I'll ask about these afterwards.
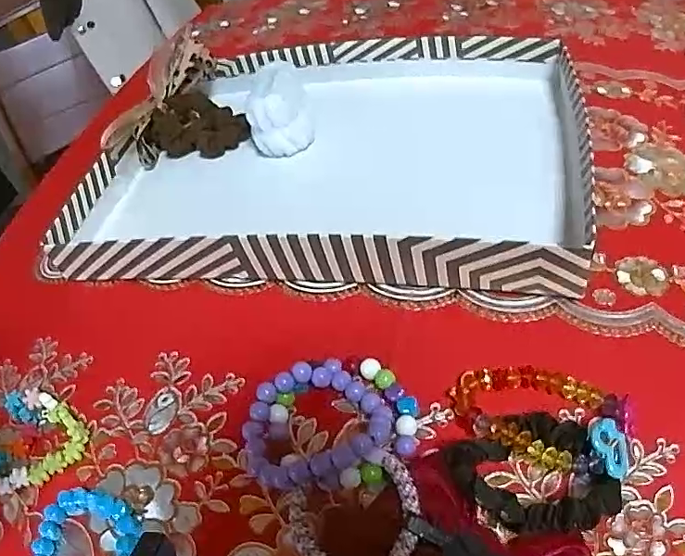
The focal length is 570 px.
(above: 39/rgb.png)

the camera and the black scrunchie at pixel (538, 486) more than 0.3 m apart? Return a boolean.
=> False
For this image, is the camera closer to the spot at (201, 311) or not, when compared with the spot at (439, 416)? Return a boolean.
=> False
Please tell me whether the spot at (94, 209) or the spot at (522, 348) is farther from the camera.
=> spot at (94, 209)
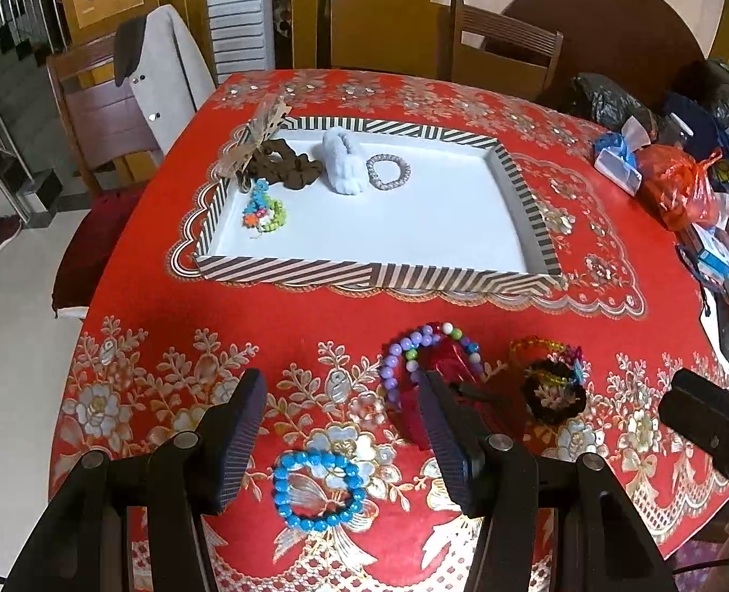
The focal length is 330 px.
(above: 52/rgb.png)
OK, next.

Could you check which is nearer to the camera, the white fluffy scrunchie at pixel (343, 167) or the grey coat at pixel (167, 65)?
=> white fluffy scrunchie
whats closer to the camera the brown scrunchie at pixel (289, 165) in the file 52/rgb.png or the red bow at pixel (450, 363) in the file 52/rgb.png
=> red bow
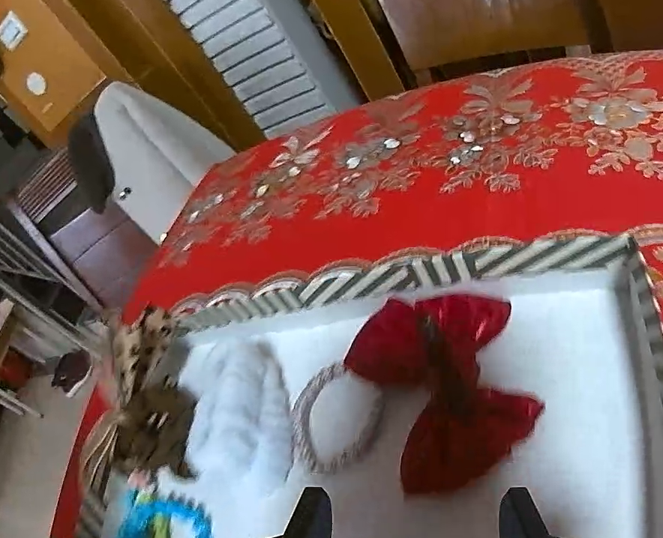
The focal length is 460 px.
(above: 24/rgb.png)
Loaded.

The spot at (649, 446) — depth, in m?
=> 0.141
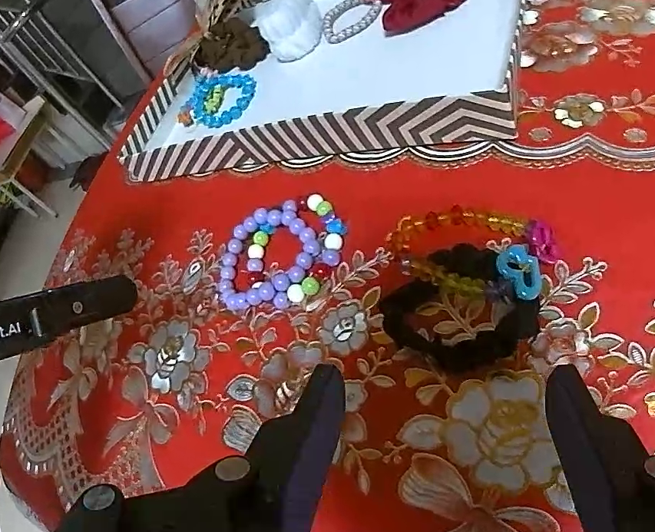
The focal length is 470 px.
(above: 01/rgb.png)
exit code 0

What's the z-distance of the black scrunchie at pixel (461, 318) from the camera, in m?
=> 0.203
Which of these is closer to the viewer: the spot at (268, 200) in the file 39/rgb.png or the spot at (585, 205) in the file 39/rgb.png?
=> spot at (585, 205) in the file 39/rgb.png
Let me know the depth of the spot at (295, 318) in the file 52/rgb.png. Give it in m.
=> 0.266
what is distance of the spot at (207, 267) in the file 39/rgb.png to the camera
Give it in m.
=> 0.319
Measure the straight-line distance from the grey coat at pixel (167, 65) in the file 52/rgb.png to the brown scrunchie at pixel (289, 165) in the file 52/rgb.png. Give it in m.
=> 0.638
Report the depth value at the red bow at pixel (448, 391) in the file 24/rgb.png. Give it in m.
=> 0.189
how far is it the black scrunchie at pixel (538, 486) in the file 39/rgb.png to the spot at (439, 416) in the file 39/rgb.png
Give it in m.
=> 0.054
